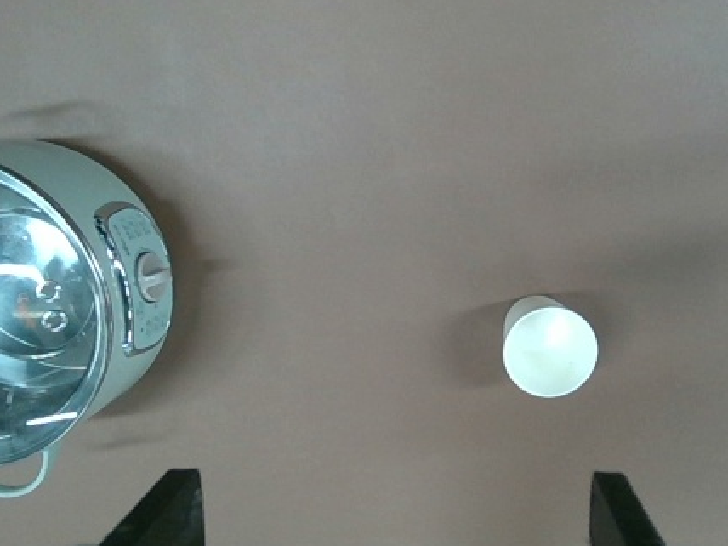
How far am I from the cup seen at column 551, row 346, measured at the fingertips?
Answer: 0.376 metres
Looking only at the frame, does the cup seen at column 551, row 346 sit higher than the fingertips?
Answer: yes
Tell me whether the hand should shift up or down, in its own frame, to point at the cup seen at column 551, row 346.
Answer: down
